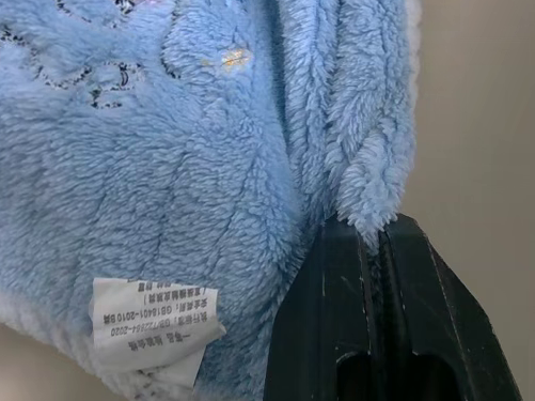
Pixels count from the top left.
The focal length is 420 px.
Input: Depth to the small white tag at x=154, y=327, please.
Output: 7.9 centimetres
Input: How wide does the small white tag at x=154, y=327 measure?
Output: 2.3 centimetres
